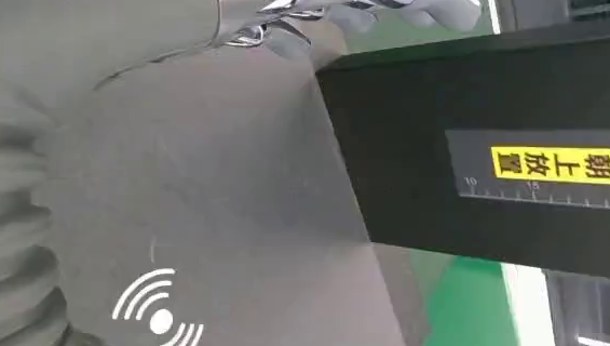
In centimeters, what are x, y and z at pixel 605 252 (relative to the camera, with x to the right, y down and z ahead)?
(16.6, 4.5, 23.9)

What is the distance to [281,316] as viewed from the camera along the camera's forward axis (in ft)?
1.01

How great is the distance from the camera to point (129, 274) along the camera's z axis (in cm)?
23.2

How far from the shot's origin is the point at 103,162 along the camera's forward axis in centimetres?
22.0

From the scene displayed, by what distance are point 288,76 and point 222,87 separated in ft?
0.17

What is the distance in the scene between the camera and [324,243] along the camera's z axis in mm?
336

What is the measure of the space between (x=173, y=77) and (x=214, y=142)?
4.1cm

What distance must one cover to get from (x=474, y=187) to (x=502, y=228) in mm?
32

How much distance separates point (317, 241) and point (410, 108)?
116 mm

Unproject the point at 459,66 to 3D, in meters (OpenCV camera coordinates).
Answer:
(0.085, -0.058, 0.243)

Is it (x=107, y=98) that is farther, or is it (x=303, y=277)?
(x=303, y=277)

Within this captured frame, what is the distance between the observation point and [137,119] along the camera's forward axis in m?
0.23

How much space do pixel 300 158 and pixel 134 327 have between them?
0.453 feet

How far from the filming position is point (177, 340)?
0.25 meters

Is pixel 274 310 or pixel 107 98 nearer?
pixel 107 98

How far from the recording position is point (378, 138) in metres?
0.31

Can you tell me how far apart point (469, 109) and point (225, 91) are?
0.14 m

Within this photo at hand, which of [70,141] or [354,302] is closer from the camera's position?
[70,141]

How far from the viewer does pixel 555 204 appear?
0.802ft

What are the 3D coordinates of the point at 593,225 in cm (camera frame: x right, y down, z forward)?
(15.7, 2.9, 23.6)

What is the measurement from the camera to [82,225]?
0.21 metres
